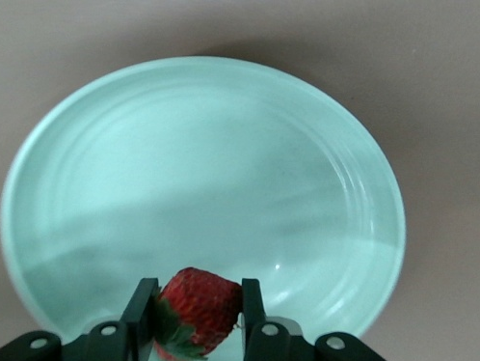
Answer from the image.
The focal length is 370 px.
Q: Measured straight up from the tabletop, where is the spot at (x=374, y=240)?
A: approx. 0.018 m
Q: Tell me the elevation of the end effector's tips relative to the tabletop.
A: approx. 0.050 m
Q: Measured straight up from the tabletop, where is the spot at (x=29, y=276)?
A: approx. 0.024 m
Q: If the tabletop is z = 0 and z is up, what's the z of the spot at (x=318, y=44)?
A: approx. 0.000 m
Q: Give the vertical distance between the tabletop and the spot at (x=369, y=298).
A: approx. 0.023 m
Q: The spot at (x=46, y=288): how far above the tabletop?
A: approx. 0.021 m
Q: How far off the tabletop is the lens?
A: approx. 0.178 m
